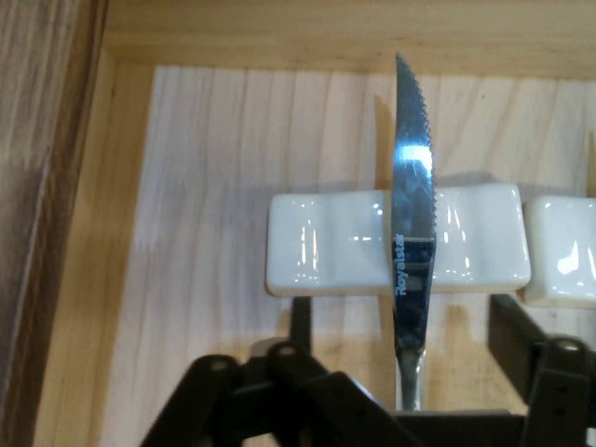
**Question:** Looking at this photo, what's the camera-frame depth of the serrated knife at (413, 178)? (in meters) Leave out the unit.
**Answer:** 0.237

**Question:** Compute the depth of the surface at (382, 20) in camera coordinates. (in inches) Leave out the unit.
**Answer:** 8.9

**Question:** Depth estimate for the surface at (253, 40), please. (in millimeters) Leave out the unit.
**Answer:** 252

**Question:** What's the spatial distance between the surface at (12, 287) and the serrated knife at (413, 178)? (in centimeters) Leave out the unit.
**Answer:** 15.5

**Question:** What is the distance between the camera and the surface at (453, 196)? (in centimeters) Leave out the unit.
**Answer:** 23.8

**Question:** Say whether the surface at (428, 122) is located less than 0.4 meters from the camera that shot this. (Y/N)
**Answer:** Y

